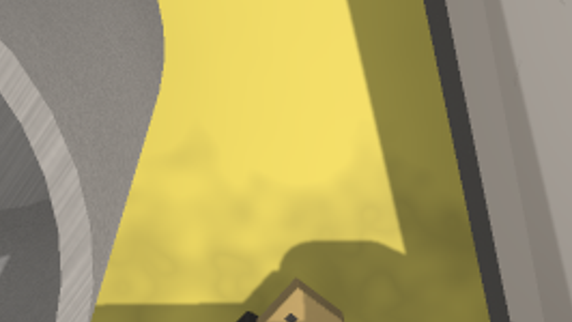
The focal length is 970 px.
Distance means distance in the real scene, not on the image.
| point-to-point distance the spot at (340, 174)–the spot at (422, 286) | 2.9 cm |
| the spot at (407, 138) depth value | 18.1 cm |
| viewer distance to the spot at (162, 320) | 19.2 cm |
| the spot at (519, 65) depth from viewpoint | 17.4 cm |
